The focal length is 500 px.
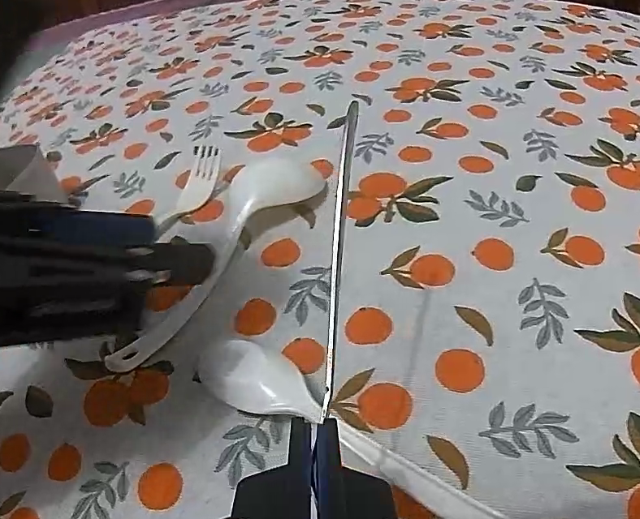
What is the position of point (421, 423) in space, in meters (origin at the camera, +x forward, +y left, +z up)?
(0.185, -0.040, -0.064)

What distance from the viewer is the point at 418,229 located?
262 millimetres

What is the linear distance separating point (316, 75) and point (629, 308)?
1.036 feet

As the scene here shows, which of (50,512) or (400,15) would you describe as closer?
(50,512)

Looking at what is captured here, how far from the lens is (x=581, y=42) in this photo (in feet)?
1.385

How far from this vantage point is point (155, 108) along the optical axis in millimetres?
430

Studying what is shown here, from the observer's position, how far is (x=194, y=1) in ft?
3.722

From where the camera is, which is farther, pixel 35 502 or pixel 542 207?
pixel 542 207

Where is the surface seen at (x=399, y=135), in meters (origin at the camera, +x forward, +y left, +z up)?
(0.329, -0.053, 0.085)

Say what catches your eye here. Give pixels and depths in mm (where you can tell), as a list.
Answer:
- thin metal utensil [338, 252]
- ladle [267, 191]: 276 mm
- smaller white spoon [267, 386]: 207 mm

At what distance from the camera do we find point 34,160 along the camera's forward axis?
11.55 inches

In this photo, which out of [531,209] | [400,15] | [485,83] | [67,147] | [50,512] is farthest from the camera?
[400,15]

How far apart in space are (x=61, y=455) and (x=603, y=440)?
0.236 meters

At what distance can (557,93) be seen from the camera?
35.0 centimetres

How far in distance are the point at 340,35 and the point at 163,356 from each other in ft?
1.285

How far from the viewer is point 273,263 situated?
260 mm

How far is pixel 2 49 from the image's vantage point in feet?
0.351

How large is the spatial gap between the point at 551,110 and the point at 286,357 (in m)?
0.269
